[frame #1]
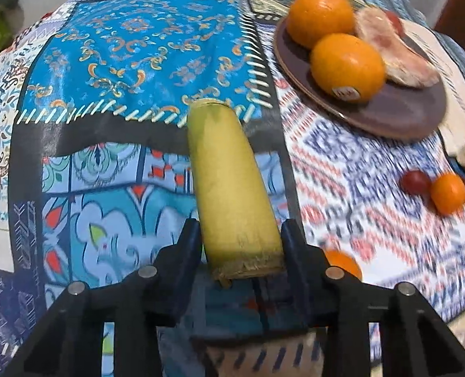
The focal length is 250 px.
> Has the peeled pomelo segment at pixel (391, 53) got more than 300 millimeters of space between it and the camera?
no
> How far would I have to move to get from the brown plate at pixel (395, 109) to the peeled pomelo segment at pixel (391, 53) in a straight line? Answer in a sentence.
I'd say 58 millimeters.
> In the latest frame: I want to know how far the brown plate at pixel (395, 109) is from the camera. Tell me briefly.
Somewhere near 179 millimeters.
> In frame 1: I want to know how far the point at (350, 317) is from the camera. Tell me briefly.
Close to 57 millimeters.
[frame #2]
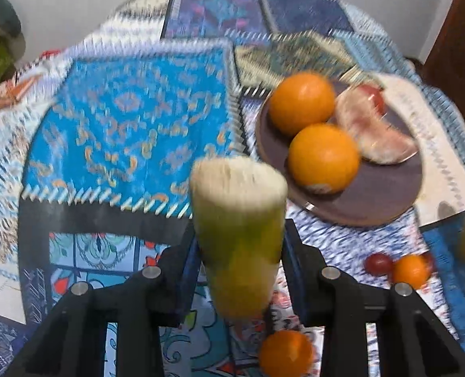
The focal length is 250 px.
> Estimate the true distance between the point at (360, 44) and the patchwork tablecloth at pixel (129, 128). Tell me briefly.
Roughly 479 millimeters.
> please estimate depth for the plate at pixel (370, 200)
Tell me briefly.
208 millimeters or so.
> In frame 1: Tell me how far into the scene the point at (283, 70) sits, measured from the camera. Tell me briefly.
Depth: 192 millimeters.
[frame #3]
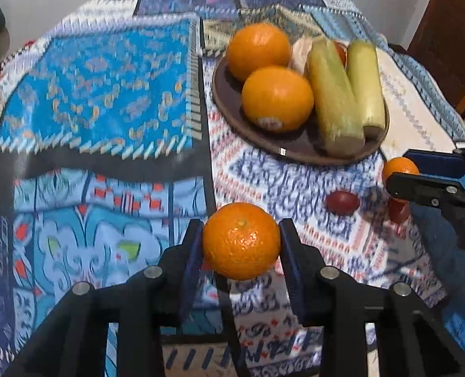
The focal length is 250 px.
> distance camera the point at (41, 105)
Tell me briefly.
179 millimeters, roughly.
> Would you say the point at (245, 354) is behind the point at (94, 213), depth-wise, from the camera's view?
no
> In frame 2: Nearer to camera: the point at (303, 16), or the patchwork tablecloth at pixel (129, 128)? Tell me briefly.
The patchwork tablecloth at pixel (129, 128), I think.
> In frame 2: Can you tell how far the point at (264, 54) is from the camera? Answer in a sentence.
It's 356 millimeters away.
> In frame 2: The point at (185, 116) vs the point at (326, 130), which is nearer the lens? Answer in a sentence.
Pretty sure it's the point at (326, 130).
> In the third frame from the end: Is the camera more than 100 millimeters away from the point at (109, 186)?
yes
